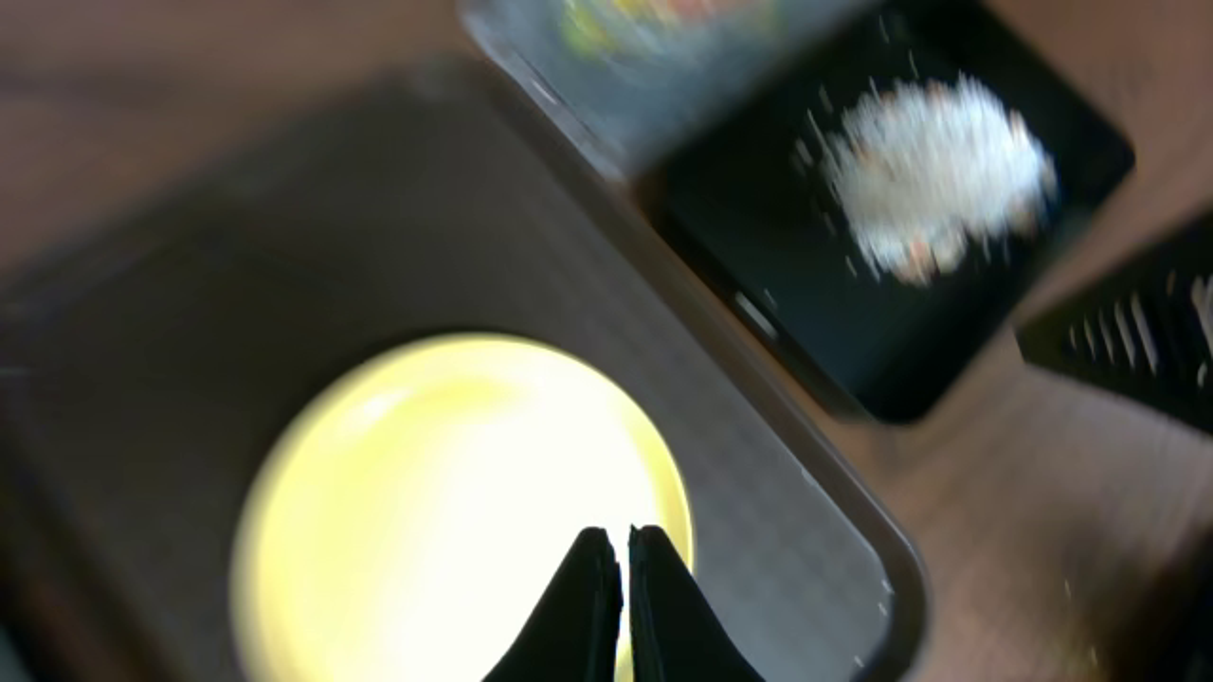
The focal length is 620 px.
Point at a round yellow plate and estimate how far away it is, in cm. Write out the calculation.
Location: (438, 512)
Edge pixels: (236, 624), (637, 405)
Apparent size = sqrt((637 - 236)^2 + (624 - 405)^2) = 457 px
True size: about 20.0 cm
Depth = focal length * true size / apparent size = 620 * 20.0 / 457 = 27.1 cm
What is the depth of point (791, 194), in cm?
36.3
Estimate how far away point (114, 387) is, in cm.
27.4
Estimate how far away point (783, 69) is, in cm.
38.3
